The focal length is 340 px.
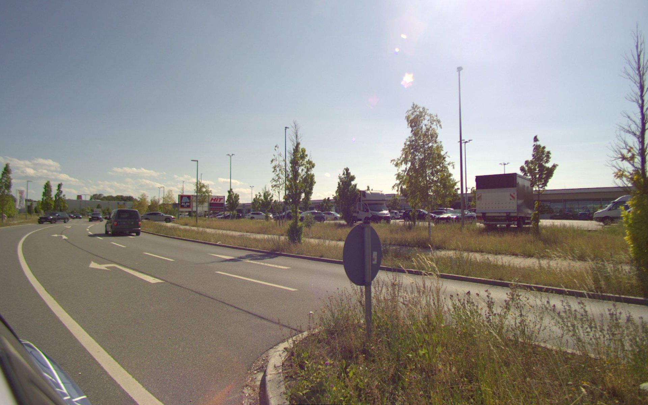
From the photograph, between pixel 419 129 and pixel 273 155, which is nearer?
pixel 419 129

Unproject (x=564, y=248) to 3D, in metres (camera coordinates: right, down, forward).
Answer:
(9.52, 1.77, 13.07)

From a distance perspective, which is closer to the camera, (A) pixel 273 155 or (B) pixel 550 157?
(B) pixel 550 157

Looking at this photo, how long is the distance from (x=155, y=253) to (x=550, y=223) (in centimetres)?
2075

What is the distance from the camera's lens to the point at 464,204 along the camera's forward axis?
73.0 feet

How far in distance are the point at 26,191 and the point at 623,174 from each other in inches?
3243

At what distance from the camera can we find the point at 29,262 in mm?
10344

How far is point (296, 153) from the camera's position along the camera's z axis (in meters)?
14.4

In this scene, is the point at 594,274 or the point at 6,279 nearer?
the point at 594,274

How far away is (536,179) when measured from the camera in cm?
1856

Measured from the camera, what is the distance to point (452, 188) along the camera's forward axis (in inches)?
655

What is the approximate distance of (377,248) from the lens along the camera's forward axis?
12.8 m

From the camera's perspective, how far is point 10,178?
39.5 m

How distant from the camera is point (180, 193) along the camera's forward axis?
2485 inches

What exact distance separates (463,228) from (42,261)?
68.2 feet

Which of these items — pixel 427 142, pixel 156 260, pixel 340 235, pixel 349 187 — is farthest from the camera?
pixel 349 187

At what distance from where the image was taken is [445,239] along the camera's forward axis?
16.4m

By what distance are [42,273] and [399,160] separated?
15.6 meters

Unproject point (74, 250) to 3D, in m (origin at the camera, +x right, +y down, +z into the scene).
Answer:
(-9.75, 1.92, 13.45)

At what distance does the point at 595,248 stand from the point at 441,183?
670 centimetres

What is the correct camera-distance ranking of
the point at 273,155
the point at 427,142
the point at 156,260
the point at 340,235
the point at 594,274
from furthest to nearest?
the point at 273,155 → the point at 340,235 → the point at 427,142 → the point at 156,260 → the point at 594,274

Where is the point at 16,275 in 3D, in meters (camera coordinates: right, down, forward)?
(-7.15, 1.72, 7.97)

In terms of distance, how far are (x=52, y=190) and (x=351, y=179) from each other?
56595mm
